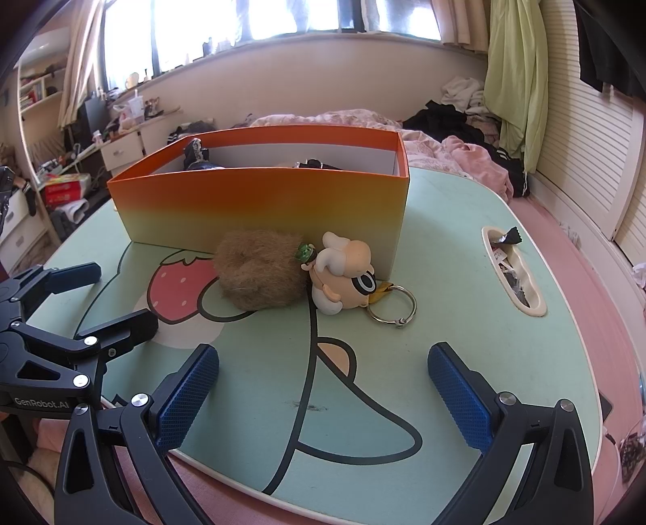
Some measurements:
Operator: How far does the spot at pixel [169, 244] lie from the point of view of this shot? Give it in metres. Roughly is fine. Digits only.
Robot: 0.18
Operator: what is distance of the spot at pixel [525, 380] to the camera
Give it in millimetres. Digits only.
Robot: 94
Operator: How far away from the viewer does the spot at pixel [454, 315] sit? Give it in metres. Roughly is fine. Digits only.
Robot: 0.13
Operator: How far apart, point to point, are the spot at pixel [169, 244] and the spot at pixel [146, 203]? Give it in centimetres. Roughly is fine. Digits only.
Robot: 4
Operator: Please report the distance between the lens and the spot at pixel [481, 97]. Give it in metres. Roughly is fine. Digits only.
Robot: 0.78
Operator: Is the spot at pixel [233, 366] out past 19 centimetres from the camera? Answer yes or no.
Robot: No.
